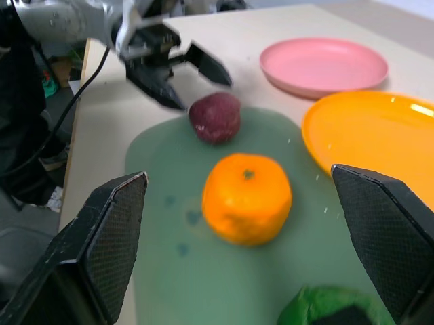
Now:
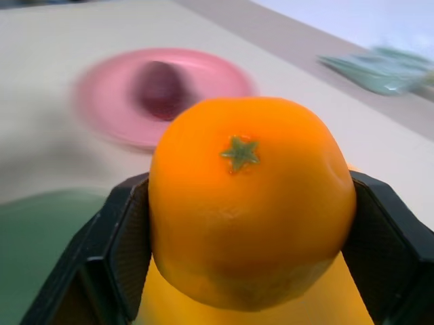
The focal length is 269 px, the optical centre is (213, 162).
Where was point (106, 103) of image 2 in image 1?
[272, 70]
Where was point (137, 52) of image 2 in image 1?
[294, 41]
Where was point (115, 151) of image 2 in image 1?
[278, 95]
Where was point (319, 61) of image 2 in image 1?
out of view
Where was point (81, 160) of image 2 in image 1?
[257, 97]
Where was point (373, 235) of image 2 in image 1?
on the gripper
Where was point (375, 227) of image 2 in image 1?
on the gripper
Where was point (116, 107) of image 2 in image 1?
[278, 72]
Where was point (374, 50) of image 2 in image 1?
out of view
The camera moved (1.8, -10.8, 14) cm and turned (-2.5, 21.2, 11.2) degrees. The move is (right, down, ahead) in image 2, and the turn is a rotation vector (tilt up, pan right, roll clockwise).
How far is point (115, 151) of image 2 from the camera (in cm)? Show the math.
Match in image 1: (278, 95)
Lens distortion: small
Corrected for the turn = (278, 95) rotated by (2.5, -21.2, -11.2) degrees = (162, 82)
Disparity in y = 82 - 151 = -69 px
Pixels from centre = 82 - 162 = -80 px
Depth = (focal length * move down - pixels from centre * move ahead) / disparity = (269 * (-10.8) - (-80) * 14) / (-69) = (-2905.2 - (-1120)) / (-69) = -1785.2 / (-69) = 25.9 cm
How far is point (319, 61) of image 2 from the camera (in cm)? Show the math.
Match in image 1: out of view, so can't triangulate
Depth by eye ≈ 43.3 cm
